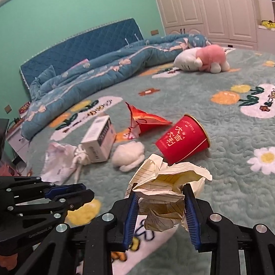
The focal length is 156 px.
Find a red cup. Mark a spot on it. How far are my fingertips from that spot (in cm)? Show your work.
Where the fingertips would meet: at (160, 192), depth ≈ 12.9 cm
Red cup: at (182, 141), depth ≈ 25.7 cm
Ahead = object depth - fingertip depth = 25.7 - 12.9 = 12.8 cm
Right of the fingertips ≈ 3.8 cm
Down from the fingertips ≈ -5.0 cm
Straight-line distance = √(ahead² + right² + down²) = √(12.8² + 3.8² + (-5.0)²) = 14.3 cm
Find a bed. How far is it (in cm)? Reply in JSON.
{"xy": [248, 139], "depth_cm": 28.0}
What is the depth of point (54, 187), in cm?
15.8
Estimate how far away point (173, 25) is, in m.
2.02
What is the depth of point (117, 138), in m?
0.41
